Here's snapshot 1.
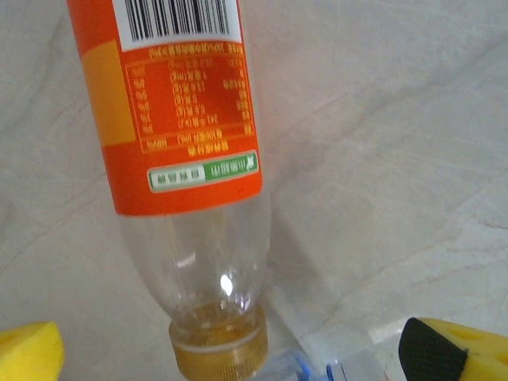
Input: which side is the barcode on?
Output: left
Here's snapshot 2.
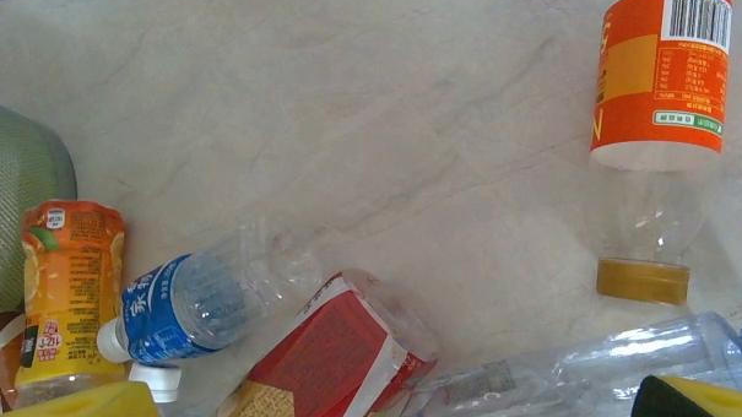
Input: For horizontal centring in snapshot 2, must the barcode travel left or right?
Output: left
